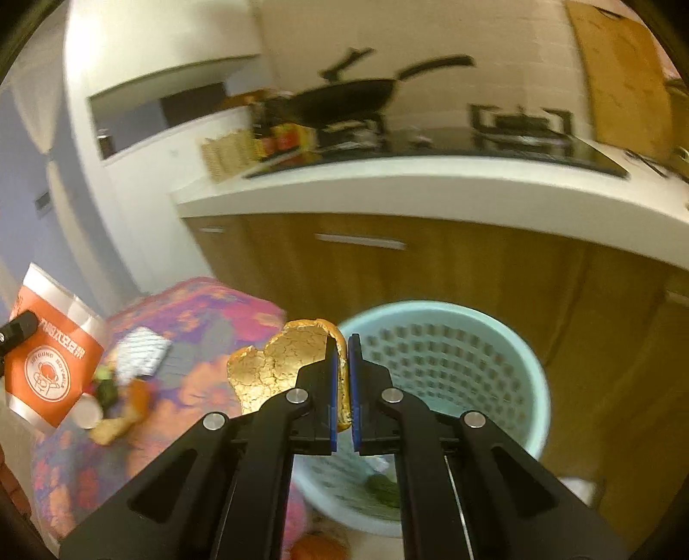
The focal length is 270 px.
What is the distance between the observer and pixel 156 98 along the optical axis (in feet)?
2.426

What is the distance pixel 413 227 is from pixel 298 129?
85.6 centimetres

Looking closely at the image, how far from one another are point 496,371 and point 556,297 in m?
0.117

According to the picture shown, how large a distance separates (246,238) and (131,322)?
0.322 m

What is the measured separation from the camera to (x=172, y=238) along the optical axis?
0.743 meters

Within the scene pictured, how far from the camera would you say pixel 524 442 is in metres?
0.161

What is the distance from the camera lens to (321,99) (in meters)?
0.471

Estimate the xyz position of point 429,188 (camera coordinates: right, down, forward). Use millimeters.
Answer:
(90, -96, 256)

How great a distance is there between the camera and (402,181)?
0.271 meters

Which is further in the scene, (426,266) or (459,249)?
(426,266)

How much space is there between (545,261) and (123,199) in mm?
986

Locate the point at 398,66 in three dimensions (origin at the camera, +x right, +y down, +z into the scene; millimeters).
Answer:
(173, -679, 630)

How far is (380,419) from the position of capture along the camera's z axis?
0.235ft

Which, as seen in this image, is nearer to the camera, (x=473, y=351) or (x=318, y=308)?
(x=473, y=351)

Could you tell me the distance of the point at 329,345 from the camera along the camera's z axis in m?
0.110

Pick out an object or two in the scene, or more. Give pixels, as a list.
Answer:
- light blue mesh trash basket (452, 344)

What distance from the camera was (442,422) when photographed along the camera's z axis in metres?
0.070

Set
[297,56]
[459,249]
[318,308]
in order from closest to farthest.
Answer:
[459,249], [318,308], [297,56]
